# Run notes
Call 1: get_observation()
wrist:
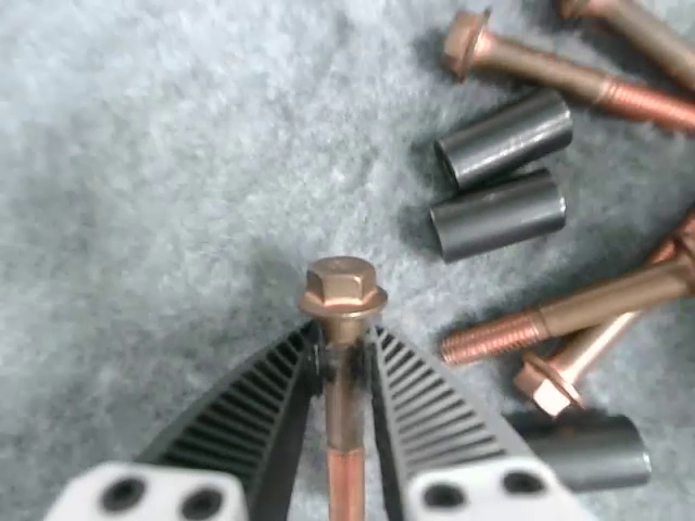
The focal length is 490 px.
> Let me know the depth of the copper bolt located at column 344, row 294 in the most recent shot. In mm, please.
113 mm
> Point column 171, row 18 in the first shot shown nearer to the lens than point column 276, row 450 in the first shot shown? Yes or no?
no
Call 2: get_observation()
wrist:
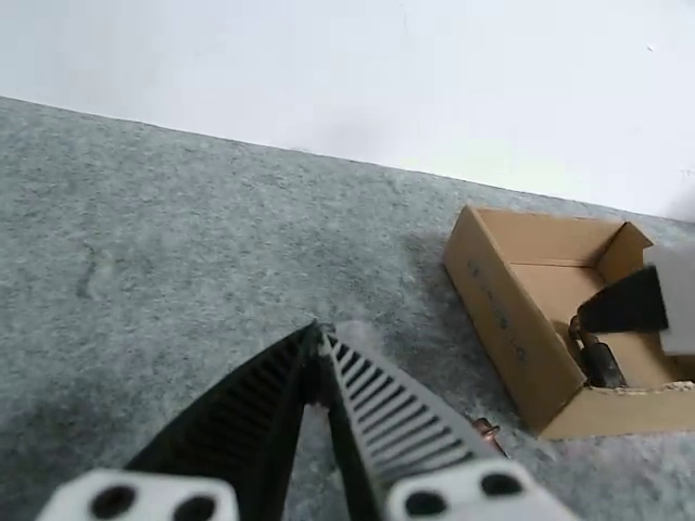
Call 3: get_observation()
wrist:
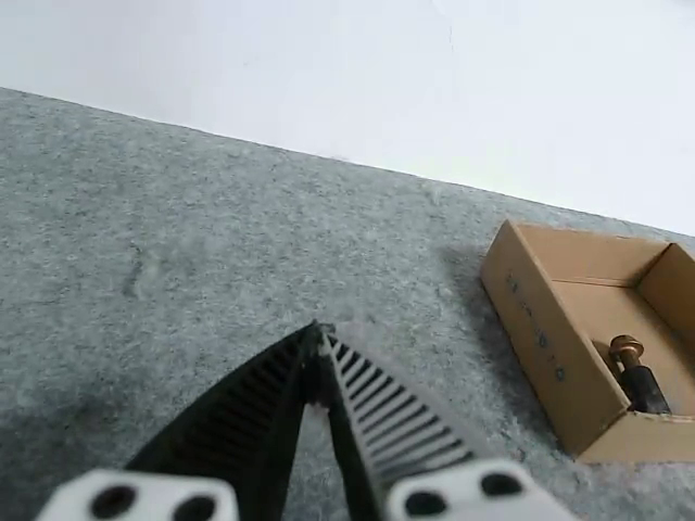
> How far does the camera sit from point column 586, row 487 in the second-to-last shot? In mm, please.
239 mm
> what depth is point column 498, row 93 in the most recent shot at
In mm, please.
427 mm
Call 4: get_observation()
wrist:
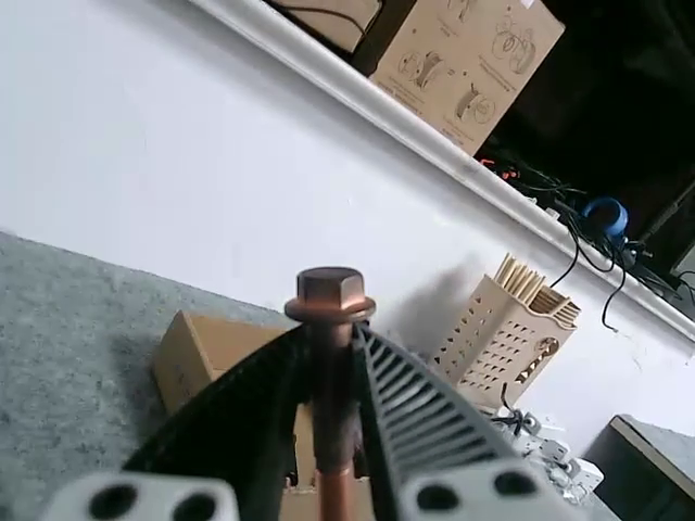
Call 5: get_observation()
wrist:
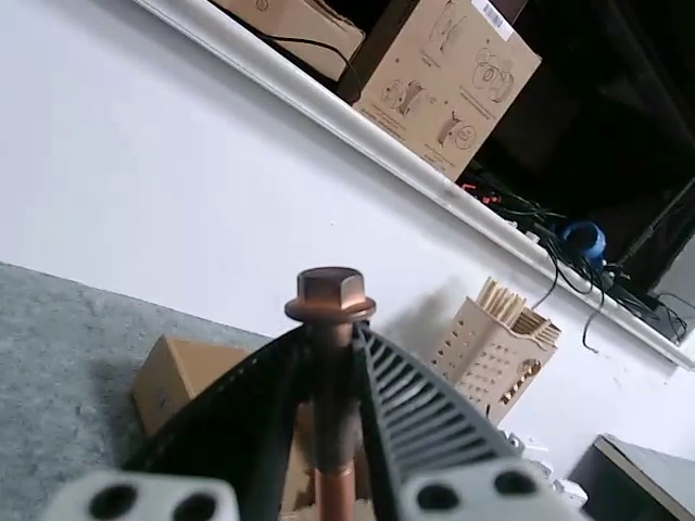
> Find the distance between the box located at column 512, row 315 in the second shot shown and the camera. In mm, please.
278 mm
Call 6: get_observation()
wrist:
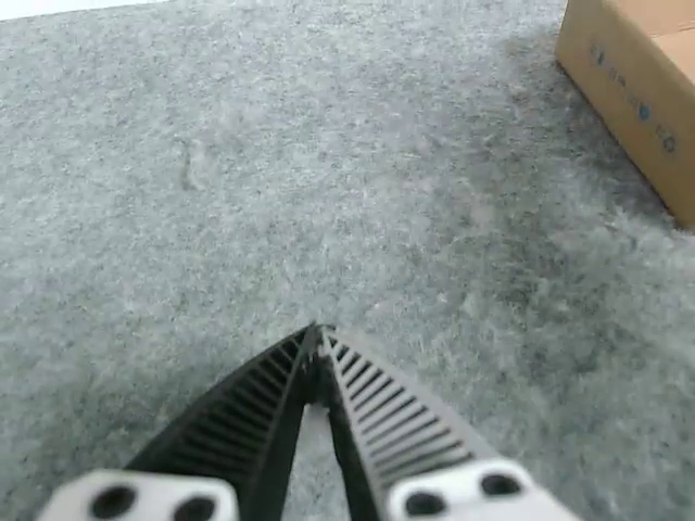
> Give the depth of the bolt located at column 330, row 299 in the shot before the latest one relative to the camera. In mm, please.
112 mm
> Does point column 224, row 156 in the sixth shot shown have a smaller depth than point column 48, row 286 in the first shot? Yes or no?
no
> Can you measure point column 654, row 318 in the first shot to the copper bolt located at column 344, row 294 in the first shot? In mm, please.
88 mm
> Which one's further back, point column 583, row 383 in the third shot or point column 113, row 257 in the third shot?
point column 113, row 257 in the third shot
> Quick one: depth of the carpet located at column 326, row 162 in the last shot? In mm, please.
272 mm
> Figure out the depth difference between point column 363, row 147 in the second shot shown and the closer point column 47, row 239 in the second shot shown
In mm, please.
170 mm
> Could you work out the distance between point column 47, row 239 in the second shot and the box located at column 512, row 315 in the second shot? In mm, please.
276 mm
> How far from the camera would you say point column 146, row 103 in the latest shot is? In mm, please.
323 mm
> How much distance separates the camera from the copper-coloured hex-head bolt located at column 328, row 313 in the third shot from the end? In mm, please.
113 mm
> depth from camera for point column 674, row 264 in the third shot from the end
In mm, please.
1035 mm
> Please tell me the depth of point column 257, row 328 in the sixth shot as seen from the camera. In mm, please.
215 mm
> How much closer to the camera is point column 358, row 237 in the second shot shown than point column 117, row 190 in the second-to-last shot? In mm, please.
57 mm
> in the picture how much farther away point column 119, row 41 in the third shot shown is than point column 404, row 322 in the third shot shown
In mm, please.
98 mm
